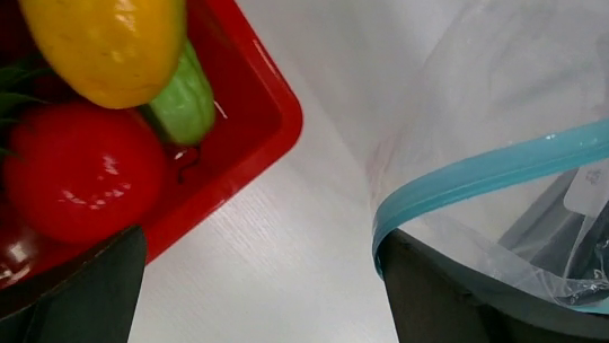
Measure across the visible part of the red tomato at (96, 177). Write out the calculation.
Actual size ≈ 7.1 cm
Edge pixels: (5, 160), (161, 189)
Size in the image = sqrt((161 - 5)^2 + (189 - 160)^2) = 159 px
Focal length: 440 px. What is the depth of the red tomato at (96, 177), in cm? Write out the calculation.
Depth = focal length * actual size / size in the image = 440 * 7.1 / 159 = 19.6 cm
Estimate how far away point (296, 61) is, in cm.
31.2
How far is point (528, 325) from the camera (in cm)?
6.7
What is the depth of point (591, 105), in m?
0.42
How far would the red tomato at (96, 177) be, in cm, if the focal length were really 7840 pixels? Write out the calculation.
Depth = focal length * actual size / size in the image = 7840 * 7.1 / 159 = 350.1 cm
